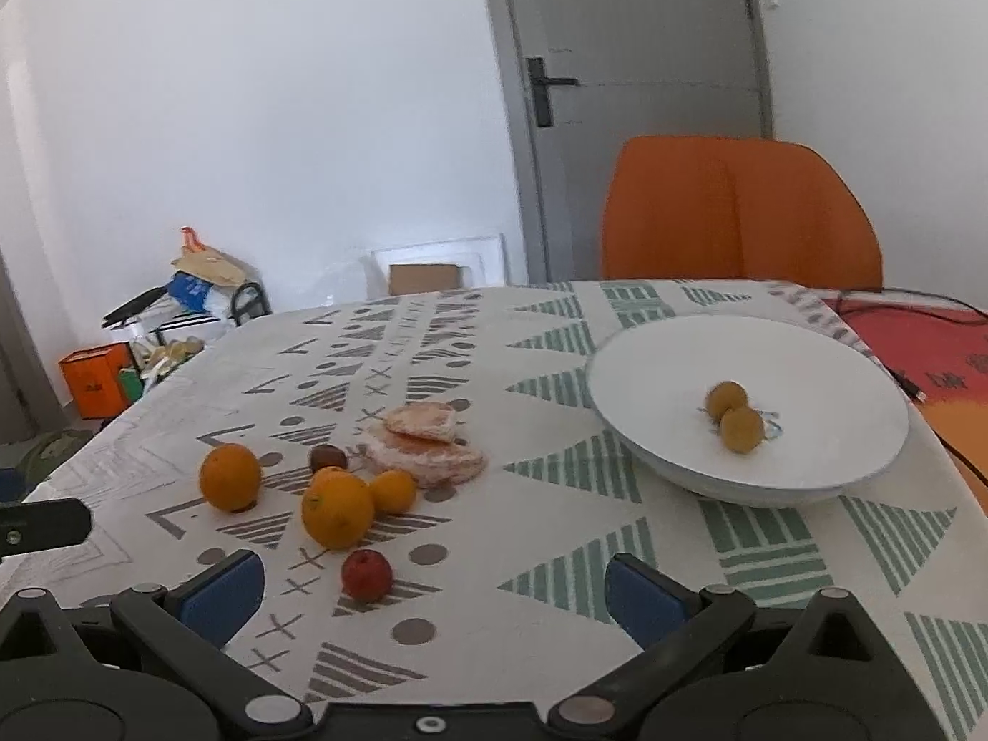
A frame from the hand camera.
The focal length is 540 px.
Q: closest to cam between the white plate at pixel [831, 384] and the small red fruit at pixel [368, 575]? Tell me briefly.
A: It's the small red fruit.
Q: Find the distance between the white plate at pixel [831, 384] and the small red fruit at pixel [368, 575]. Tell me briefly.
A: Roughly 31 centimetres in a straight line.
